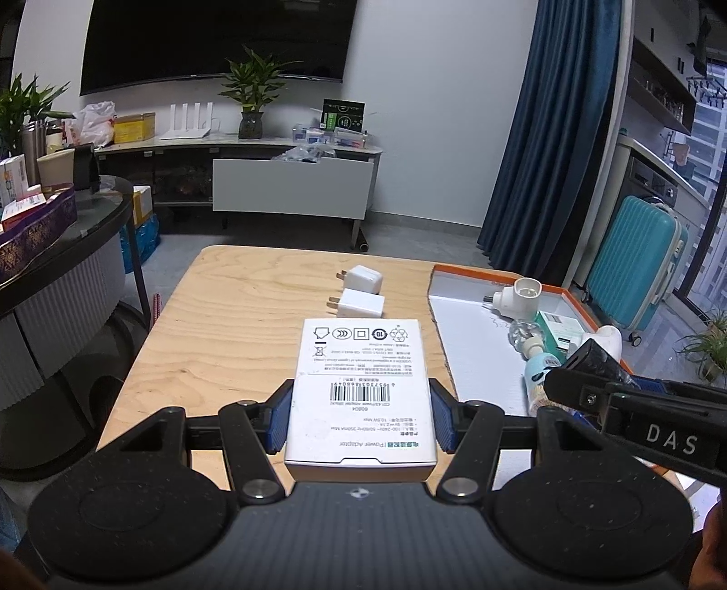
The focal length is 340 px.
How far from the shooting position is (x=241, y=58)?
45.00 inches

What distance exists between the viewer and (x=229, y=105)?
1298mm

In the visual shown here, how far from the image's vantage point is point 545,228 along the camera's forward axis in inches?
50.01

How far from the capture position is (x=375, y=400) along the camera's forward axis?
0.139 metres

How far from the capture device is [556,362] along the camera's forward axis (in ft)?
1.024

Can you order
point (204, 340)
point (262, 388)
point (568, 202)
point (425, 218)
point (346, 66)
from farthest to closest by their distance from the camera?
point (425, 218), point (346, 66), point (568, 202), point (204, 340), point (262, 388)

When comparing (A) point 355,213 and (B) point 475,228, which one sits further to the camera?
(B) point 475,228

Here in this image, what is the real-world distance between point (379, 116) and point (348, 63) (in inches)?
12.50

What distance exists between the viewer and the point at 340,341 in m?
0.162

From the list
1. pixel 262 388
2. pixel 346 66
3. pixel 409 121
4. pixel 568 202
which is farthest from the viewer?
pixel 409 121

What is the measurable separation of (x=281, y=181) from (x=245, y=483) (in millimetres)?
1244

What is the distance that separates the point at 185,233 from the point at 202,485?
1590mm

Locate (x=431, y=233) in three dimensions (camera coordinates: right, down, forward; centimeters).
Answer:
(38.6, -43.4, 185.3)

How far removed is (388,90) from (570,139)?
87.3 centimetres

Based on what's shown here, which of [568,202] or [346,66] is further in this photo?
[346,66]

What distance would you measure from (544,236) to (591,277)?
0.451 m

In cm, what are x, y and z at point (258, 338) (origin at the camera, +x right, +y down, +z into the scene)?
(-11.0, 2.8, 35.2)

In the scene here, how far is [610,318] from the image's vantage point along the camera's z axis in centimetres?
126.9

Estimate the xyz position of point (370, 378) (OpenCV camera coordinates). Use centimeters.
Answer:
(0.3, 2.9, 14.7)

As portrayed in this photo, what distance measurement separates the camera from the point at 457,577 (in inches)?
1.49

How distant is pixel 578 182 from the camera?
3.453 feet

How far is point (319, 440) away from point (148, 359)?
0.259 m
